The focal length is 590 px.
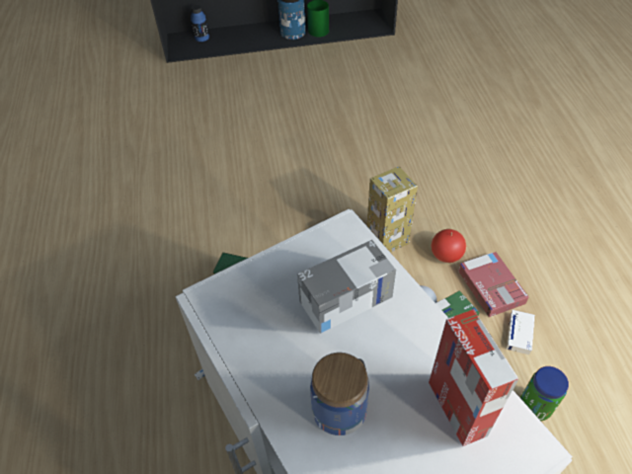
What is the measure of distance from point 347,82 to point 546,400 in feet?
3.58

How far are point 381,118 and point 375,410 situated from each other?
1.03 metres

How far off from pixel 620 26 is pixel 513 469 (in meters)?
1.69

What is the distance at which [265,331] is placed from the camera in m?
0.88

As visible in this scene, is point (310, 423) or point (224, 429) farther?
point (224, 429)

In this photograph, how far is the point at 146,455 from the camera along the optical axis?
1.08 meters

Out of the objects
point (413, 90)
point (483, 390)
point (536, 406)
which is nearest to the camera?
point (483, 390)

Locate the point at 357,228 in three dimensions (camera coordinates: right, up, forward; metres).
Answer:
(0.071, 0.014, 1.004)

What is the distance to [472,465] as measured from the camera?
0.75 metres

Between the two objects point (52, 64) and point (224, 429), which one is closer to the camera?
point (224, 429)

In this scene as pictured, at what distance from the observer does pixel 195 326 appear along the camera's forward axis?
0.89m

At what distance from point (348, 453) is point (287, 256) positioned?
0.33 metres

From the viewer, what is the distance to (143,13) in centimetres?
204.2

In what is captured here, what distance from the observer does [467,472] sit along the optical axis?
74.7 centimetres

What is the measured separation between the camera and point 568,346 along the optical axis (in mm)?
1199

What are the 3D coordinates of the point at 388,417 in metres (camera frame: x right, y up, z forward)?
(0.097, -0.242, 0.795)

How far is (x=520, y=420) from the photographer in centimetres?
78.8
